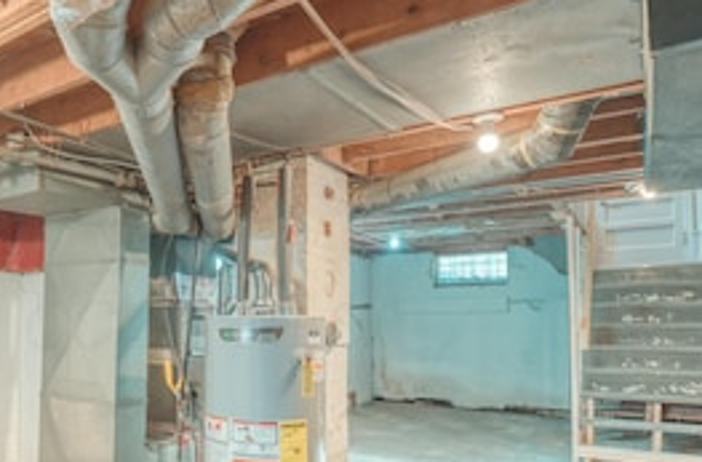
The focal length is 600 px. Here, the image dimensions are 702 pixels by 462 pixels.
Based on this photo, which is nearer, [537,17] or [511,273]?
[537,17]

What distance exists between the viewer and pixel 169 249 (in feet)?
12.2

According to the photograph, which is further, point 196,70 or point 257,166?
point 257,166

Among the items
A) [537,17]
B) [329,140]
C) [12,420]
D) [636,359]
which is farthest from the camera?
[636,359]

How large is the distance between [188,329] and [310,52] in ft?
6.94

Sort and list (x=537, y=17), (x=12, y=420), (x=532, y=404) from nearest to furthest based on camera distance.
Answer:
(x=537, y=17) < (x=12, y=420) < (x=532, y=404)

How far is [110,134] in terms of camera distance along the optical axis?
271 centimetres

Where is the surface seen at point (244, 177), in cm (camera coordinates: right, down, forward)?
(-61, -27, 325)

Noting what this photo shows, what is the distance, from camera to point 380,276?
939 cm

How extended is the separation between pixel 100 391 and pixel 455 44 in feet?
7.83

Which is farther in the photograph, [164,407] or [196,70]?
[164,407]

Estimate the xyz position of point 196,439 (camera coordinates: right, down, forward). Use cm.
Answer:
(-88, 117, 314)

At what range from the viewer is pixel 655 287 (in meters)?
6.24

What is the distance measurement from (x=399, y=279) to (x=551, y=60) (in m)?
7.17

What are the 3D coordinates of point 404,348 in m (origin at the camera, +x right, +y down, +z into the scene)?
(0.62, 1.76, 9.05)

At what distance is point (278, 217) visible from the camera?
3.13 meters

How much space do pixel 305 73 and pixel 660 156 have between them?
4.18 feet

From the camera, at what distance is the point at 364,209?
14.4 ft

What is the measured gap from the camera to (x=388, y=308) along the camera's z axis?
9.24m

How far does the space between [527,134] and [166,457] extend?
2.57m

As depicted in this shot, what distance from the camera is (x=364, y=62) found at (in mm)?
2108

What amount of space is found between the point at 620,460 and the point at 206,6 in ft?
15.4

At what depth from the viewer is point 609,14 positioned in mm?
1974
